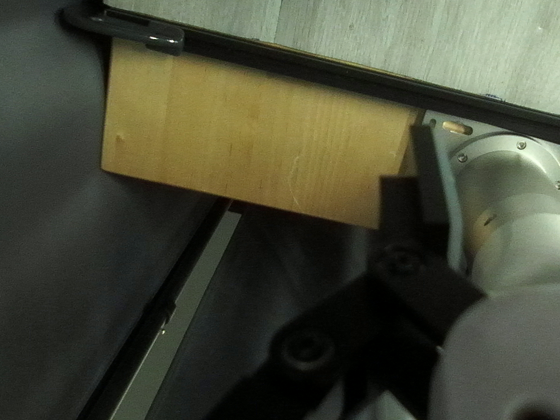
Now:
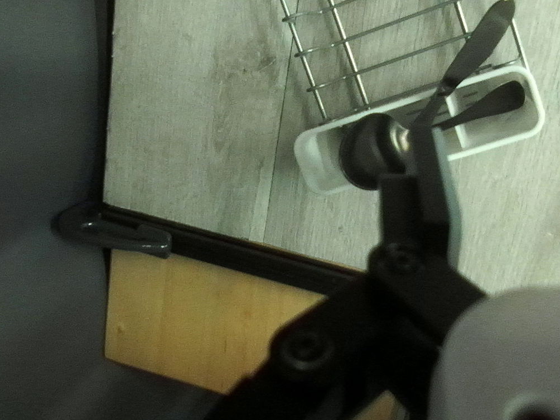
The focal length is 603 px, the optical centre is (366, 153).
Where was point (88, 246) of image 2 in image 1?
[89, 46]
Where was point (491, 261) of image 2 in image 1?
[488, 55]
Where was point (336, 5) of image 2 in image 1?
out of view
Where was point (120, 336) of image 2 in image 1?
[119, 146]
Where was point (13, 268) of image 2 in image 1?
[31, 47]
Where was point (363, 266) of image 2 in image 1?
[371, 67]
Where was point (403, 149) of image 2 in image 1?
out of view
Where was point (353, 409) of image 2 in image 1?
on the gripper
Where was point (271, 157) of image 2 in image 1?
out of view
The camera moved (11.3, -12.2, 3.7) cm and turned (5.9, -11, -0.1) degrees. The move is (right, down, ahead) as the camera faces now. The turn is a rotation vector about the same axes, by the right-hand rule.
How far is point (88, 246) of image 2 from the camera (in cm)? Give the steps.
In image 1: (89, 46)
Lens distortion: small
Without the rotation = (89, 46) rotated by (-5.9, 11, 0.1) degrees = (222, 114)
Disparity in x = 222 - 88 = 134 px
Pixels from centre = 222 - 366 = -144 px
Depth = (focal length * move right - pixels from centre * move ahead) / disparity = (603 * 11.3 - (-144) * 3.7) / 134 = (6813.9 - (-532.8)) / 134 = 7346.7 / 134 = 54.8 cm
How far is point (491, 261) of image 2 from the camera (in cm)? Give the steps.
In image 1: (488, 55)
Lens distortion: small
Without the rotation = (488, 55) rotated by (-5.9, 11, 0.1) degrees = (613, 114)
Disparity in y = 114 - 261 = -147 px
Pixels from centre = 114 - 153 = -39 px
Depth = (focal length * move down - pixels from centre * move ahead) / disparity = (603 * (-12.2) - (-39) * 3.7) / (-147) = (-7356.6 - (-144.3)) / (-147) = -7212.3 / (-147) = 49.1 cm
